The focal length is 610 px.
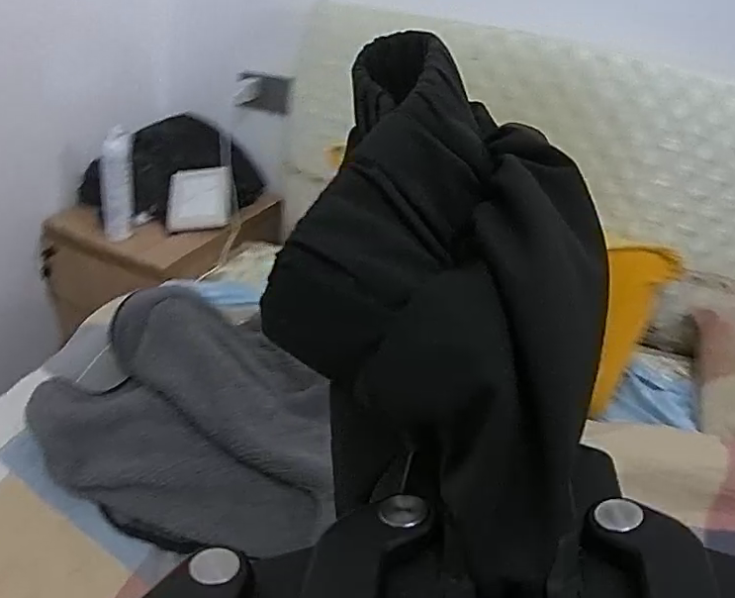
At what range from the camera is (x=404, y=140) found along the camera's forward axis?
3.80 inches

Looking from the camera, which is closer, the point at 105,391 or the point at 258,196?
the point at 105,391

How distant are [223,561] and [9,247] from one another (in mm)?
1339

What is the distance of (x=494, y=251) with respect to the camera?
0.10 m

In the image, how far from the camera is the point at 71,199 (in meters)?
1.30

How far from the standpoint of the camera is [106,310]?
3.162ft

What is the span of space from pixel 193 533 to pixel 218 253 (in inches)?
28.23

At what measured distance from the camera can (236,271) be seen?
1172 millimetres

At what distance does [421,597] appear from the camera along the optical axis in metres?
0.07

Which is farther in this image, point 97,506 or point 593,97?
point 593,97

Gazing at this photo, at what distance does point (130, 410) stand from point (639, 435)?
0.63 meters

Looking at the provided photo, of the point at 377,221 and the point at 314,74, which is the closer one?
the point at 377,221

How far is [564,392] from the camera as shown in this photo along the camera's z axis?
0.09 m

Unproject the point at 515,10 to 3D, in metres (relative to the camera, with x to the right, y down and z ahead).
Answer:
(0.260, -0.535, 1.016)

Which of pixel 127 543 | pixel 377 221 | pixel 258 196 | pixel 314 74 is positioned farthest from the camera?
pixel 258 196

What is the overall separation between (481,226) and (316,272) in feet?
0.09

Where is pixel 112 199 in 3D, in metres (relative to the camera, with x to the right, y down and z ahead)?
(-0.518, -0.181, 1.133)

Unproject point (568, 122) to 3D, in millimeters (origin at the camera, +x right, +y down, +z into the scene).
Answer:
(343, -306, 982)

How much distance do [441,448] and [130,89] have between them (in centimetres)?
149.3

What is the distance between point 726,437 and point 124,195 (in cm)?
113.5

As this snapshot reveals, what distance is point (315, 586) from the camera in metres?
0.07

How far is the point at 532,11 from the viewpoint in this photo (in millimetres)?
1004

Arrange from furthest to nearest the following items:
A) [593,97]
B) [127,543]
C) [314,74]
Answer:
[314,74], [593,97], [127,543]
